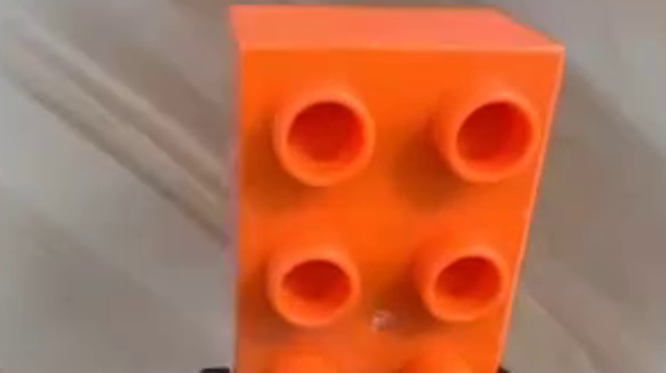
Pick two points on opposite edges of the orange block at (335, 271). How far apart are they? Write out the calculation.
Physical size: about 3.0 cm
Opposite edges: (237, 271), (517, 271)
Size in the image = 517 - 237 = 280 px
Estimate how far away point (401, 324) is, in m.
0.08
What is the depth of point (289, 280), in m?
0.08
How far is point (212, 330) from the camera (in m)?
0.14
